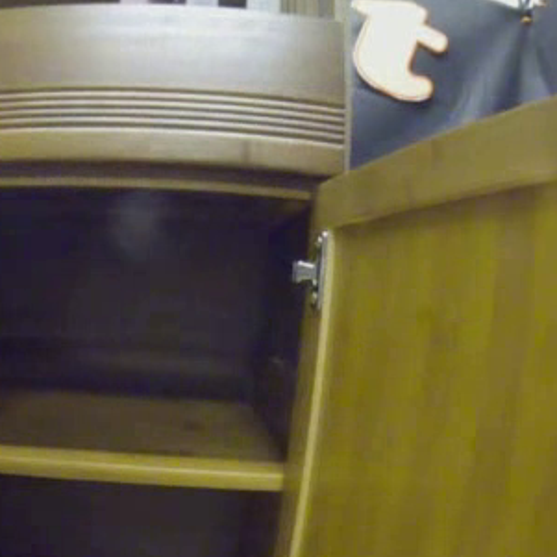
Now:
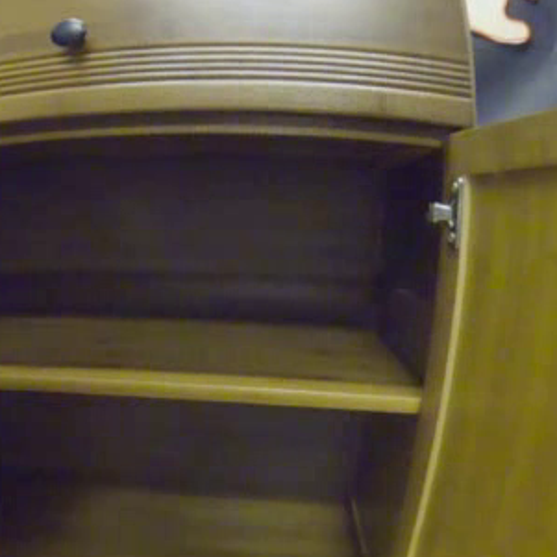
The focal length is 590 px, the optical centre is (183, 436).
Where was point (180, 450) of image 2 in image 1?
[54, 522]
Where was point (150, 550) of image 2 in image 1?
out of view
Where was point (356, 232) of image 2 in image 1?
[235, 295]
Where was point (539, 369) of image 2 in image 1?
[404, 434]
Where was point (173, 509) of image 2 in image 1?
out of view
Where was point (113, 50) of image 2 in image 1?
out of view
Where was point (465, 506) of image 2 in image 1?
out of view
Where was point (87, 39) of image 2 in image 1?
out of view
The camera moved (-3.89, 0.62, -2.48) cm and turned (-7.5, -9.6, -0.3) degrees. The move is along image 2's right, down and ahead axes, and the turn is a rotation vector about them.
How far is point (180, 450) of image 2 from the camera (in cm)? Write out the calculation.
In image 1: (54, 522)
Lens distortion: too large to triangulate
Estimated depth: about 85.9 cm
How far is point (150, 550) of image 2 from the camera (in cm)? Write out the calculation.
In image 1: out of view, so can't triangulate
Estimated depth: about 70.1 cm
